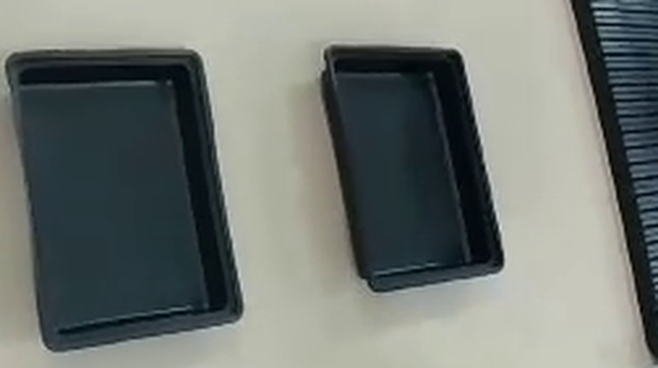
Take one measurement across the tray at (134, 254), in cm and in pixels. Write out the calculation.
Real size ≈ 12.8 cm
Edges: (29, 203), (218, 176)
Size in the image = √((218 − 29)² + (203 − 176)²) = 191 px
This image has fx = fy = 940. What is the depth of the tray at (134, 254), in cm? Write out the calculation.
Distance from the camera = focal length × real size / size in the image = 940 × 12.8 / 191 = 63.0 cm
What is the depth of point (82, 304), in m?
0.601
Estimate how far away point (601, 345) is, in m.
0.852
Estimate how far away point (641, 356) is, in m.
0.881
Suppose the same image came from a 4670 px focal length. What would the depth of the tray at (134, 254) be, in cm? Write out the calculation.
Distance from the camera = focal length × real size / size in the image = 4670 × 12.8 / 191 = 313.0 cm
